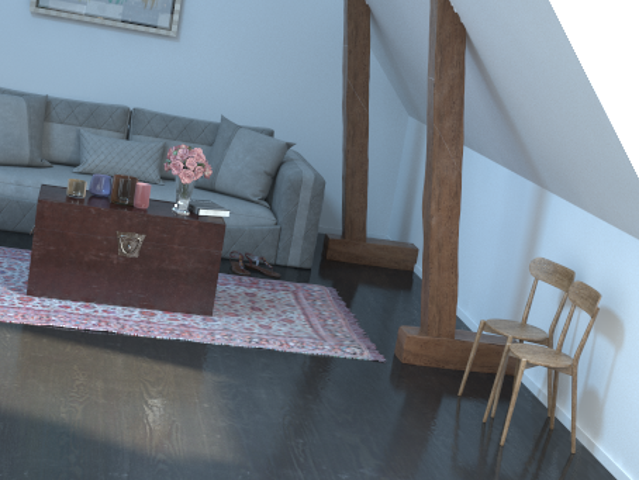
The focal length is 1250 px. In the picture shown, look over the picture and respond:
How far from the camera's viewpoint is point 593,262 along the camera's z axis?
5574 millimetres

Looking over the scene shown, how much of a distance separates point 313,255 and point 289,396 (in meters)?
2.60

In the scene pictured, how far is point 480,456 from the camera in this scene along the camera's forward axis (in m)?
5.03

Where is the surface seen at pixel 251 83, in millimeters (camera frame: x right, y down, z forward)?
(-474, -1097, 8912)

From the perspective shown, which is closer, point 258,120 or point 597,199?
point 597,199

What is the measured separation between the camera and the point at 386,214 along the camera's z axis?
9282 millimetres

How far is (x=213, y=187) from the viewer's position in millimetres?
8082

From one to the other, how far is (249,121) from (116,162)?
1.31 m

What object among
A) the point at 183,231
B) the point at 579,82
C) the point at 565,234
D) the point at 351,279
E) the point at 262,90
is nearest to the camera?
the point at 579,82

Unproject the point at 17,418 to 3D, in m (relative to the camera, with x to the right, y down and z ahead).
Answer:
(-1.10, 0.66, 4.66)

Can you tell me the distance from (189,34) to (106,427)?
180 inches

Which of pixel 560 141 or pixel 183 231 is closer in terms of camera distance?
pixel 560 141

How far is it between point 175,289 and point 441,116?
5.32 ft

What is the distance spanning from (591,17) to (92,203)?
9.45ft

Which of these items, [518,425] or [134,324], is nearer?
[518,425]

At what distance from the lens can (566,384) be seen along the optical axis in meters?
5.68

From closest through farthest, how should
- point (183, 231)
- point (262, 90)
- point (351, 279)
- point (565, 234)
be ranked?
point (565, 234) < point (183, 231) < point (351, 279) < point (262, 90)

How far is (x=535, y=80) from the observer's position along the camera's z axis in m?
5.24

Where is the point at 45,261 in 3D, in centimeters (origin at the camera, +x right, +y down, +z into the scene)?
(-134, 11, 627)

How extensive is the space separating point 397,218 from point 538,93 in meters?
3.81

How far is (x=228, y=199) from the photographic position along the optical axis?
7976mm

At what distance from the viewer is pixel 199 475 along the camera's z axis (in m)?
4.40

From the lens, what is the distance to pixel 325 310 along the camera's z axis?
6966mm
